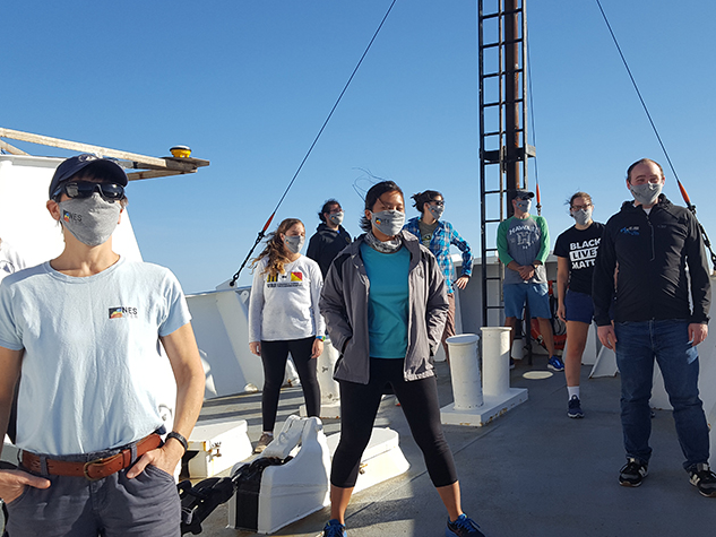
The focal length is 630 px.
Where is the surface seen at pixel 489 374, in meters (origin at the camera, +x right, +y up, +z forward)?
(1.24, -1.00, 5.77)

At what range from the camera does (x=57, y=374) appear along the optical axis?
1700mm

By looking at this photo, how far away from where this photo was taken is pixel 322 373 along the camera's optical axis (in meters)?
6.29

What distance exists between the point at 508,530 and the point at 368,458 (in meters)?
1.07

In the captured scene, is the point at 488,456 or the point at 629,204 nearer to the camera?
the point at 629,204

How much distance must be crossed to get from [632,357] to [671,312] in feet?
1.18

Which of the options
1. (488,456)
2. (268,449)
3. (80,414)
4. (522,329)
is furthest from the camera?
(522,329)

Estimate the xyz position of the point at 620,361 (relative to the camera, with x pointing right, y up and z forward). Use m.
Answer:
(1.60, -0.57, 3.65)

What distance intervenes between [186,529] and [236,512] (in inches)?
26.6

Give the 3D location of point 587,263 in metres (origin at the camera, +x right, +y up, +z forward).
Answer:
(1.97, 0.04, 5.19)

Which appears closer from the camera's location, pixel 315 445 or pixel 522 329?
pixel 315 445

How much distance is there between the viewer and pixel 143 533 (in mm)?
1726

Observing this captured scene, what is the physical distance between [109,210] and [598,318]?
115 inches

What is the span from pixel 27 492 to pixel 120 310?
50 cm

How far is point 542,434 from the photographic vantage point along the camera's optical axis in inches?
186

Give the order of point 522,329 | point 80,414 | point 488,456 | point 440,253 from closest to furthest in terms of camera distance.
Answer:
point 80,414 < point 488,456 < point 440,253 < point 522,329

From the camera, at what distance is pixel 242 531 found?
3431 millimetres

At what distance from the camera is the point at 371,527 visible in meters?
3.32

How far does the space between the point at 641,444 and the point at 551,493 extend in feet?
2.09

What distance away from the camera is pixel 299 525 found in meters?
3.45

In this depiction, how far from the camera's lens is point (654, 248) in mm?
3449

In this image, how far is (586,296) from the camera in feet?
16.9

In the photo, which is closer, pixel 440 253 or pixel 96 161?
pixel 96 161
